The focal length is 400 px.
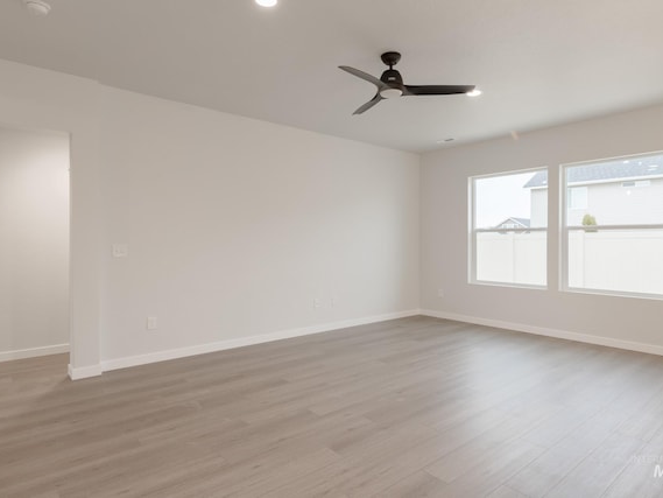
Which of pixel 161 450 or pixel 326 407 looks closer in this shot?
pixel 161 450

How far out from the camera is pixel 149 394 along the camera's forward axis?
3257 millimetres

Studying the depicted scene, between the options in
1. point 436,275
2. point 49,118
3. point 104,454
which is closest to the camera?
point 104,454

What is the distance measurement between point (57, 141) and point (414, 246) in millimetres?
5160

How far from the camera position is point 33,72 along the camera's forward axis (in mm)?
3469

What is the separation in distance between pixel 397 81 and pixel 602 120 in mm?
3199

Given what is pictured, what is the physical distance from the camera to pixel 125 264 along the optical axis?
402 centimetres

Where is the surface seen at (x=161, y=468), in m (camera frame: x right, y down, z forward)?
(-0.93, 1.19, 2.20)

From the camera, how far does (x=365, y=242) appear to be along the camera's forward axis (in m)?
6.11

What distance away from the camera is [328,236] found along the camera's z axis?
5.65 meters

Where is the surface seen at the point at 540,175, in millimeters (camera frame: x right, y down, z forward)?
(2872, -1010, 5377)

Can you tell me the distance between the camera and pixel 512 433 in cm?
252

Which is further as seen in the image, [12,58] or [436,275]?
[436,275]

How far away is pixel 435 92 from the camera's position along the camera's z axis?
316 centimetres

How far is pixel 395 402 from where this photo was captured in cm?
304

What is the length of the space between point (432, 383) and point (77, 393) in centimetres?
297

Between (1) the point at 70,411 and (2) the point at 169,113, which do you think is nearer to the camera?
(1) the point at 70,411

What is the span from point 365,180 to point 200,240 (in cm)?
273

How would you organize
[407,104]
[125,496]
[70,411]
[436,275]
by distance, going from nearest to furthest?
[125,496]
[70,411]
[407,104]
[436,275]

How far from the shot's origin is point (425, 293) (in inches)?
266

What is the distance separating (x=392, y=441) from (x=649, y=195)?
4217mm

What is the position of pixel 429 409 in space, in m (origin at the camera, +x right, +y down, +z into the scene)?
(0.72, 1.19, 2.91)

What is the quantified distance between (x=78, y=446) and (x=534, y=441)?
278cm
